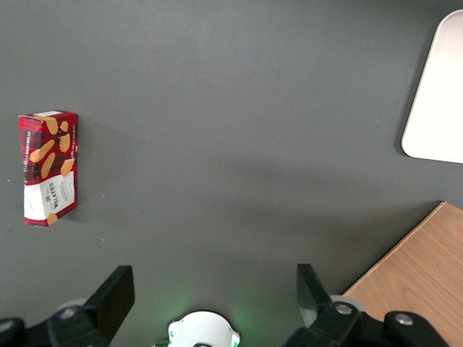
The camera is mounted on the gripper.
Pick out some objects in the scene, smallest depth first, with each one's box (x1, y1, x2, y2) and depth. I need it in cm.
1. red cookie box: [19, 111, 78, 227]; 51.4 cm
2. wooden board: [344, 202, 463, 346]; 54.0 cm
3. white tray: [402, 10, 463, 163]; 55.3 cm

